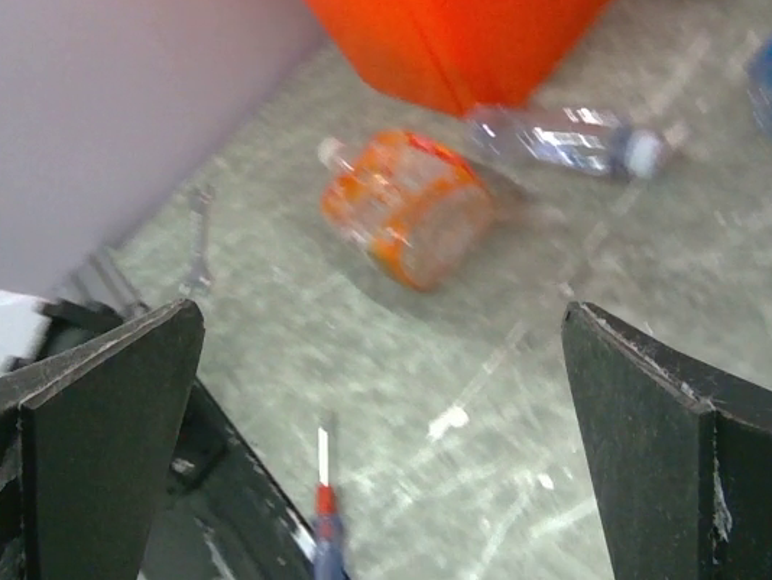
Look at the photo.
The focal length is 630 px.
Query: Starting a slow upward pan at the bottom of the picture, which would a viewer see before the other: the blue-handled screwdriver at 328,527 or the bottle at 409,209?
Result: the blue-handled screwdriver
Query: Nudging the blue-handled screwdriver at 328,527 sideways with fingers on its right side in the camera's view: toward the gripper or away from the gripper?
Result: away from the gripper
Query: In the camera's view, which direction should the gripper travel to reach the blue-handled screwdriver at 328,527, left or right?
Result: left
